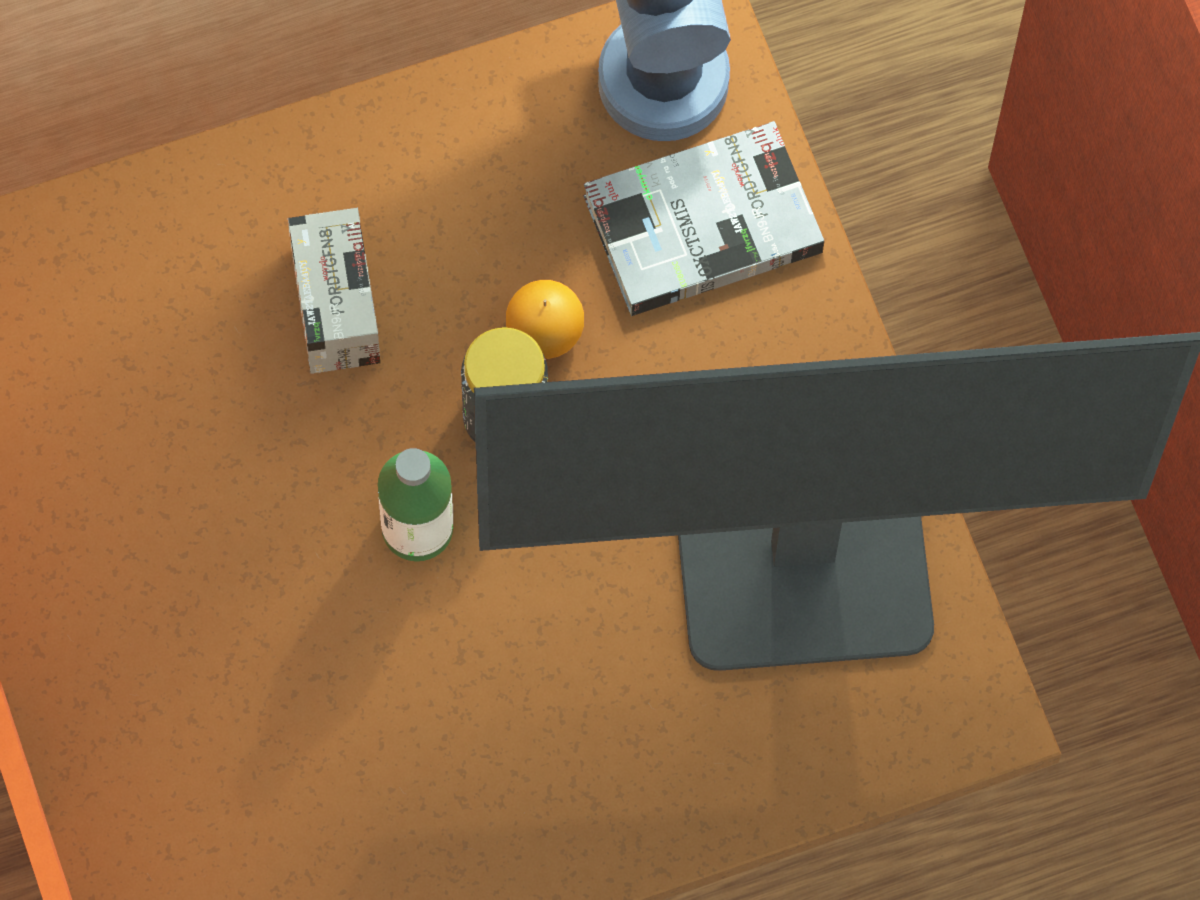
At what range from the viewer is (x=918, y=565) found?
401.5 centimetres

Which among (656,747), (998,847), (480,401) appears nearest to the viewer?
(480,401)

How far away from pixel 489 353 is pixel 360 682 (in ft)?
1.032

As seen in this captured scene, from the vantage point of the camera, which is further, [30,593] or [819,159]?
[819,159]

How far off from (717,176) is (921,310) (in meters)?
0.819

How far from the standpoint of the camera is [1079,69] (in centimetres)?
447.5

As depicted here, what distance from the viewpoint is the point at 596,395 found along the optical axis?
3.559 m

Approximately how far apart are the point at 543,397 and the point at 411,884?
22.30 inches

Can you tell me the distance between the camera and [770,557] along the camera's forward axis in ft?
13.175

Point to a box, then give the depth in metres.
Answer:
(334, 290), 4.035 metres

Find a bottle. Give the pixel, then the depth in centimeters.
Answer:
(415,505), 390.8 centimeters

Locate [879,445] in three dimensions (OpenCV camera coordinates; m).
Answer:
(0.232, -0.004, 3.720)

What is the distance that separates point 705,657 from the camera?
3.981m

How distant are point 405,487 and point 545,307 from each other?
246 mm

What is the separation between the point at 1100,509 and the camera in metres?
4.827

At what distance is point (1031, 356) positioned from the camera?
3.565m

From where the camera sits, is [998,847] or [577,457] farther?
[998,847]

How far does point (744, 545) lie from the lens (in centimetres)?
401.9

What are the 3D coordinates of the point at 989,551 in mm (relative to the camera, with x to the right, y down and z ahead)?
(418, 109, 4808)
